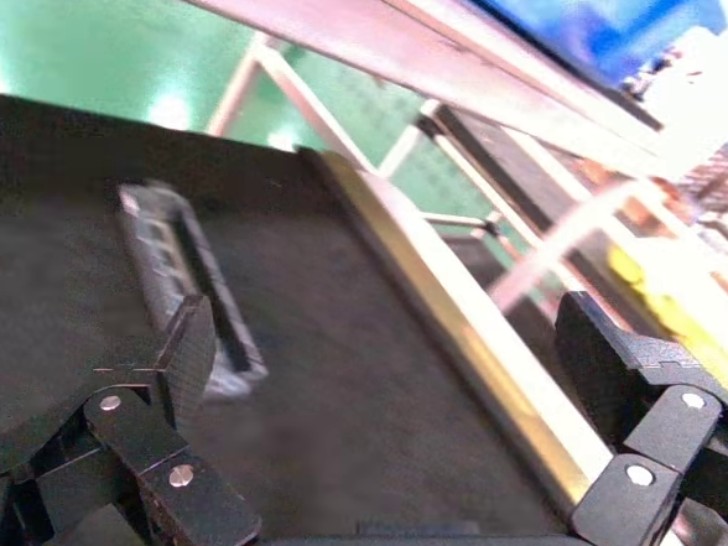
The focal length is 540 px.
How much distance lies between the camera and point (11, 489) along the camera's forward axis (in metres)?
0.08

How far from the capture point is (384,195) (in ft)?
2.02

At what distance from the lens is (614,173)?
1.996 ft

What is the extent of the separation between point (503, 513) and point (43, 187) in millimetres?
316

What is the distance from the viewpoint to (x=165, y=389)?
116mm

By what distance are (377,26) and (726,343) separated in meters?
0.83

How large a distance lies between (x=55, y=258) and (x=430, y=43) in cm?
20.2

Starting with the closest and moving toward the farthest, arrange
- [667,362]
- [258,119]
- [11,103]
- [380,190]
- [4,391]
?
[667,362]
[4,391]
[11,103]
[380,190]
[258,119]

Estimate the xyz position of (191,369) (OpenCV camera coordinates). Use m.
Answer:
(-0.044, 0.024, 0.135)

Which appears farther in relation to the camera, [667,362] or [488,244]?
[488,244]

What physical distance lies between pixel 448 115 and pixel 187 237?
941mm

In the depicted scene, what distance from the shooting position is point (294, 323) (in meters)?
0.32

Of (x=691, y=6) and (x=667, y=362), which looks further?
(x=691, y=6)

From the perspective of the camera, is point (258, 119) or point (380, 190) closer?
point (380, 190)

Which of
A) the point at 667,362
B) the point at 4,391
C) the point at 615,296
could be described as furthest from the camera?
the point at 615,296

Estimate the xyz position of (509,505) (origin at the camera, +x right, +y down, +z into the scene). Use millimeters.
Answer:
(90, 145, 333)

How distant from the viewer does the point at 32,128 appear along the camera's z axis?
0.964ft

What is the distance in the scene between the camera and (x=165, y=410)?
118 millimetres

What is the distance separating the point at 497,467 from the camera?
35.0 cm

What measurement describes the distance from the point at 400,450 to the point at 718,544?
128.3cm

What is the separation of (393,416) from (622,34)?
0.27 meters

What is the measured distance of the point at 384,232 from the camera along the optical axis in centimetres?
46.4

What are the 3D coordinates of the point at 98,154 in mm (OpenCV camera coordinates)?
(-156, -70, 313)
